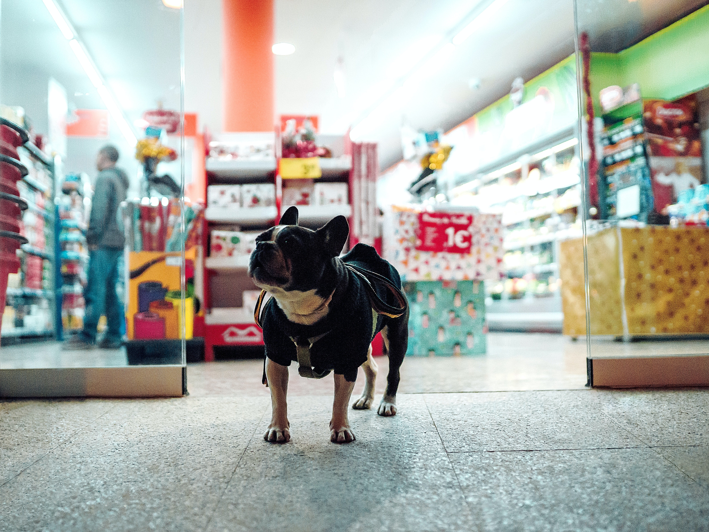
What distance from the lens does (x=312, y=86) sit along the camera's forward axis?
7.62 metres

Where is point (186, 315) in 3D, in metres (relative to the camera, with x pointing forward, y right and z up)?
(3.86, -1.22, -0.36)

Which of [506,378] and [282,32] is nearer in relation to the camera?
[506,378]

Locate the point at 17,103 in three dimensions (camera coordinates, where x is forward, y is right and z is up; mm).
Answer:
(2531, -1617, 778)

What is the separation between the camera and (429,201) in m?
4.28

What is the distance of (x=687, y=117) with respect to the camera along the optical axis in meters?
3.45

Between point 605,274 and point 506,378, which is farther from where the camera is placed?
point 605,274

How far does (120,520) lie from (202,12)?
558 cm

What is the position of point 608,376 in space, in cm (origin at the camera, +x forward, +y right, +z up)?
(226, 106, -46)

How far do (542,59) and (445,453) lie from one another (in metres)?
6.33

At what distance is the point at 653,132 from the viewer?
13.4ft

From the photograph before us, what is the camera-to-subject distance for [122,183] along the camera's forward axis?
13.6ft

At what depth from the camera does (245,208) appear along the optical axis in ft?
13.2

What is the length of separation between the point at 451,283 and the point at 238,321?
1.58 m

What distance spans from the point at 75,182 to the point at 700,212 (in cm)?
566

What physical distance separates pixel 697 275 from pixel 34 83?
4345 mm

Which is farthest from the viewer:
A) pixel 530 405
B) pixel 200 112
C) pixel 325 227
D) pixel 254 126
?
pixel 200 112

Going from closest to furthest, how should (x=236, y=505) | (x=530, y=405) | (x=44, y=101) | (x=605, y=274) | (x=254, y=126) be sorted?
(x=236, y=505) → (x=530, y=405) → (x=44, y=101) → (x=605, y=274) → (x=254, y=126)

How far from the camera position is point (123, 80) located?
3468 mm

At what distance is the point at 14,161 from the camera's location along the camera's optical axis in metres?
2.41

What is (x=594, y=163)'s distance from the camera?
4.74 meters

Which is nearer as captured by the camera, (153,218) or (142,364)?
(142,364)

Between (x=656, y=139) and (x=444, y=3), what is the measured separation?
2654 mm
